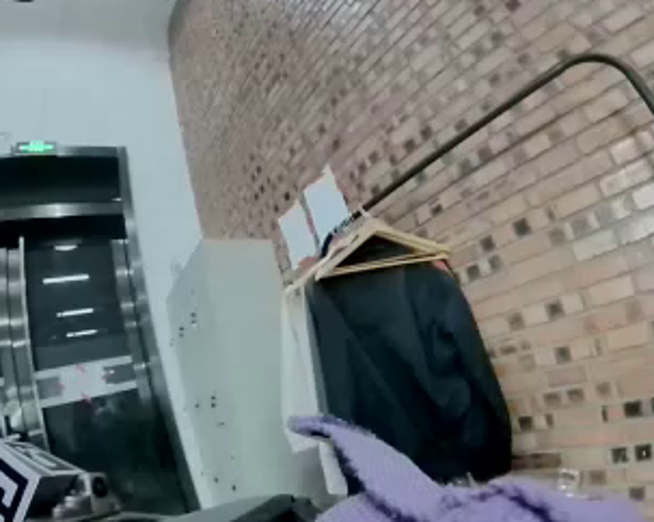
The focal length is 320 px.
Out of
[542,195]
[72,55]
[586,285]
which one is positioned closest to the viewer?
[586,285]

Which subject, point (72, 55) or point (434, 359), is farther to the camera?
point (72, 55)

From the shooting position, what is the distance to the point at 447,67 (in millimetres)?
1042

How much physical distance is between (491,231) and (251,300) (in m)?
1.121

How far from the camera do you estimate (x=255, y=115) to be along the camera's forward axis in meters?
1.952

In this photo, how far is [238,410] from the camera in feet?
4.385

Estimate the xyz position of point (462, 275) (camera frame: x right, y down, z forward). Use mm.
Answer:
(438, 36, 1028)

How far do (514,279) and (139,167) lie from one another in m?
2.878

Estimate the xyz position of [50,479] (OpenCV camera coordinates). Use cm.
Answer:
(-19.4, 14.5, 14.8)

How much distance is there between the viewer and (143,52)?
3.201 m

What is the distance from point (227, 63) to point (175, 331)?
76.37 inches

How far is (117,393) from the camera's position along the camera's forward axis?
1842 millimetres

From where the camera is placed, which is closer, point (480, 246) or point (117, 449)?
point (480, 246)

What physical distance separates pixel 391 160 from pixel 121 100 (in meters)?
2.947

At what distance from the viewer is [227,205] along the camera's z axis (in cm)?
224.9

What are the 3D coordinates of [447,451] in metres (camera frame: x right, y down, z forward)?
(0.356, 0.526, 0.801)

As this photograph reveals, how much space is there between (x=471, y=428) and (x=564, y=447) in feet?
0.966

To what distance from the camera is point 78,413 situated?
5.376 feet

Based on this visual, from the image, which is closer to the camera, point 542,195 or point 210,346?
point 542,195

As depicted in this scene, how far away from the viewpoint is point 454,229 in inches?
41.38

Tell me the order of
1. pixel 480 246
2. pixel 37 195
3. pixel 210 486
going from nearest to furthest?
1. pixel 480 246
2. pixel 210 486
3. pixel 37 195

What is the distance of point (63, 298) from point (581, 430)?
2.866m

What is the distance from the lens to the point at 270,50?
5.946 ft
